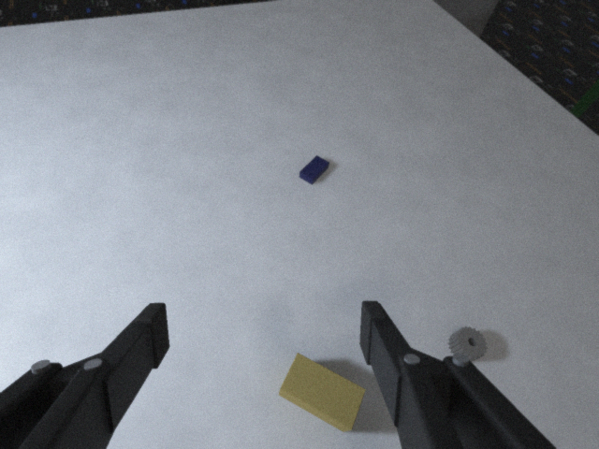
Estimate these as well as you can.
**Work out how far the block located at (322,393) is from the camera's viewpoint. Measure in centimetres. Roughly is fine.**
33 centimetres from the camera.

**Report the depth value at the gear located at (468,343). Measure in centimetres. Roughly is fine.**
39 centimetres, roughly.

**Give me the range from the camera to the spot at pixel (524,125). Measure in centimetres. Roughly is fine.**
Depth: 67 centimetres.

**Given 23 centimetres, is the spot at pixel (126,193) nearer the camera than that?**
no

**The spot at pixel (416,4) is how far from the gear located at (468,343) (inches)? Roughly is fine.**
roughly 36 inches

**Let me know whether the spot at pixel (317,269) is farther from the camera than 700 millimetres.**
no

